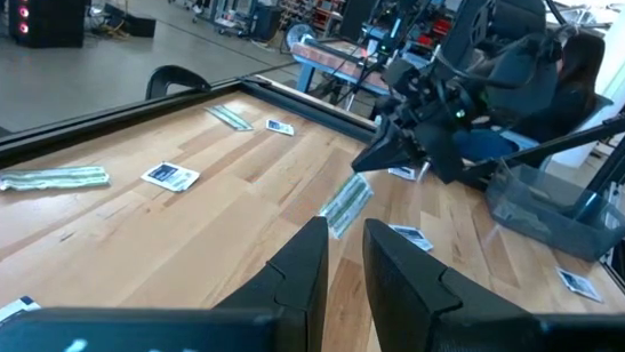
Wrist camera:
<question>Measured from the camera, is the surface at (83, 254) farther than the surface at (13, 317)? (yes/no)</question>
<answer>yes</answer>
<question>Along the viewing direction, how far away is the surface at (465, 263), in metres? Number only.</question>
<answer>0.47</answer>
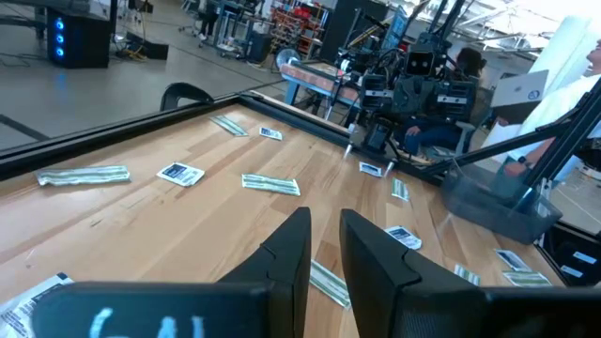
<question>Measured from the camera, is the surface at (408, 65) farther than the surface at (189, 228)? (yes/no)</question>
<answer>yes</answer>
<question>Along the viewing direction, how far away is the surface at (205, 160), in metres? Number only.</question>
<answer>0.48</answer>
